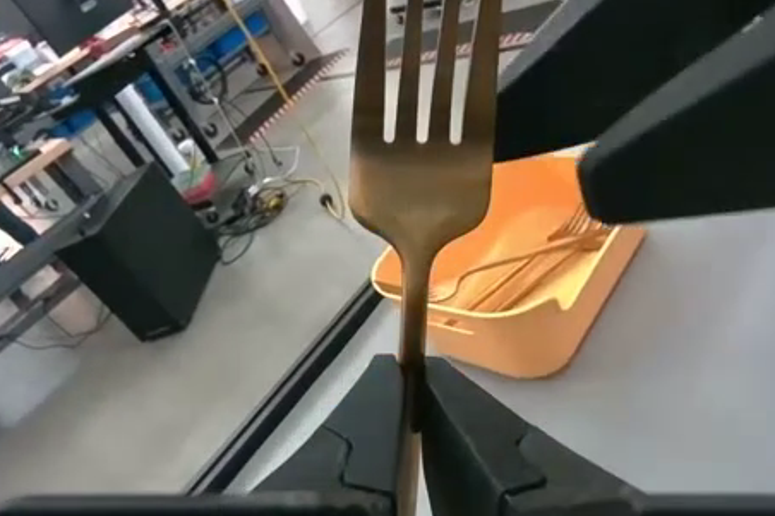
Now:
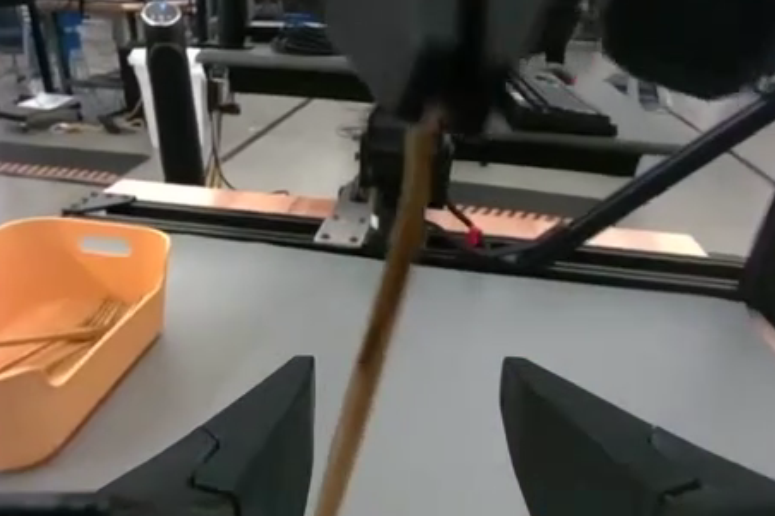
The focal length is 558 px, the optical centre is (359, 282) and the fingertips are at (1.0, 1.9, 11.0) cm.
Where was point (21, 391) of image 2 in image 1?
[543, 317]
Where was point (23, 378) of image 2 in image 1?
[543, 306]
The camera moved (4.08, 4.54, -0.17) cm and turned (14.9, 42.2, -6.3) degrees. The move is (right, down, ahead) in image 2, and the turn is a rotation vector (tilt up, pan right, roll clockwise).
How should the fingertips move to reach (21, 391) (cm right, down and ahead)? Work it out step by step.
Same point in image 1: (543, 317)
Lens distortion: small
With the camera's turn undone = (543, 317) rotated by (-14.9, -42.2, 6.3) degrees = (92, 478)
Parallax in y = 478 - 391 = 87 px
Pixels from centre = 478 - 282 = 196 px
Depth = (focal length · move down - pixels from centre · move ahead) / parallax = (558 · 4.54 - 196 · (-0.17)) / 87 = (2533.32 - (-33.32)) / 87 = 2566.64 / 87 = 29.5 cm
Right of the camera ≈ -18.1 cm
Down from the camera ≈ 5.8 cm
Offset = (right, down, depth) - fingertips = (-18.1, 5.8, 29.5) - (1.0, 1.9, 11.0) = (-19.1, 3.9, 18.5) cm
Is that point where the fingertips would close? no
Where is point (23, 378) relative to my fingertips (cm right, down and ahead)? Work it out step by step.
Same point in image 1: (543, 306)
Lens distortion: small
With the camera's turn undone = (543, 306) rotated by (-14.9, -42.2, 6.3) degrees = (94, 465)
Parallax in y = 465 - 378 = 87 px
Pixels from centre = 465 - 282 = 183 px
Depth = (focal length · move down - pixels from centre · move ahead) / parallax = (558 · 4.54 - 183 · (-0.17)) / 87 = (2533.32 - (-31.11)) / 87 = 2564.43 / 87 = 29.5 cm
Right of the camera ≈ -18.0 cm
Down from the camera ≈ 5.1 cm
Offset = (right, down, depth) - fingertips = (-18.0, 5.1, 29.5) - (1.0, 1.9, 11.0) = (-19.0, 3.2, 18.5) cm
Is that point where the fingertips would close? no
